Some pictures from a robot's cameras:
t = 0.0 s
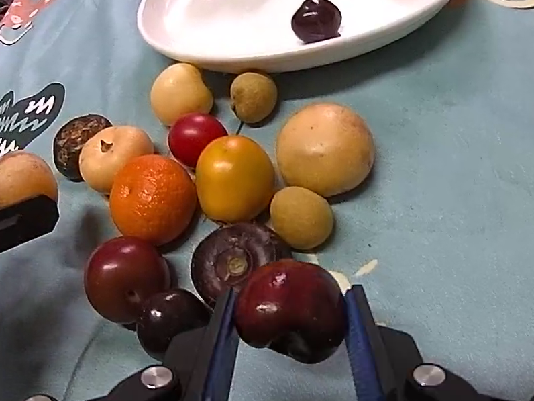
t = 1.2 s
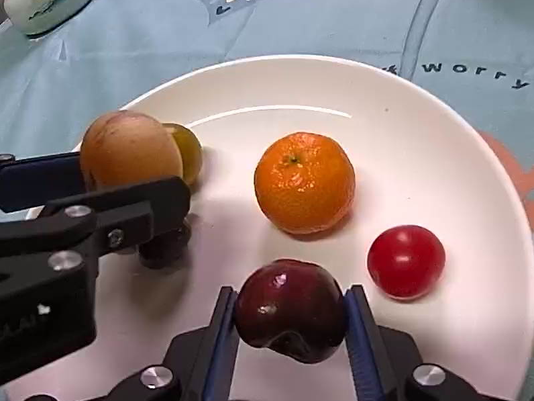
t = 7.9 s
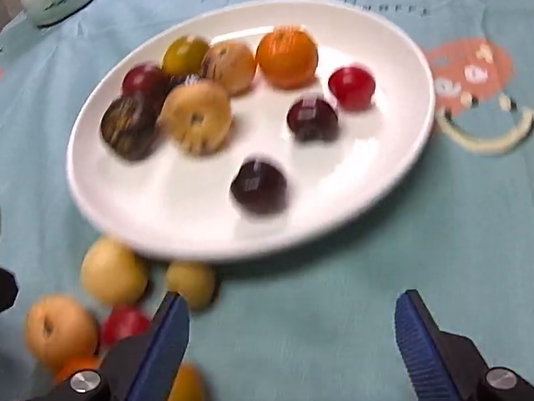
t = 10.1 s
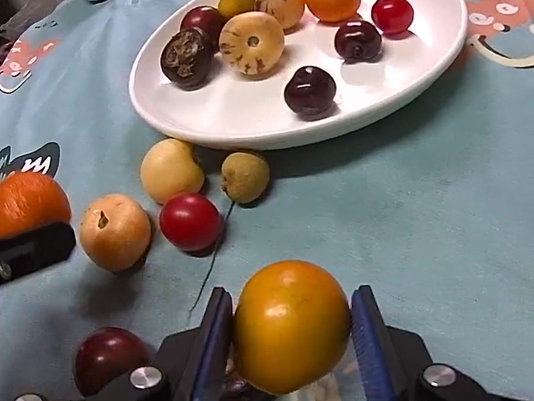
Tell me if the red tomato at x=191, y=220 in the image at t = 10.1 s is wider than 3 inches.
no
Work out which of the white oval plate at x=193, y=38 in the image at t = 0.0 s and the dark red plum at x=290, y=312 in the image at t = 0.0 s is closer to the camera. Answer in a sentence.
Out of the white oval plate at x=193, y=38 in the image at t = 0.0 s and the dark red plum at x=290, y=312 in the image at t = 0.0 s, closest to the camera is the dark red plum.
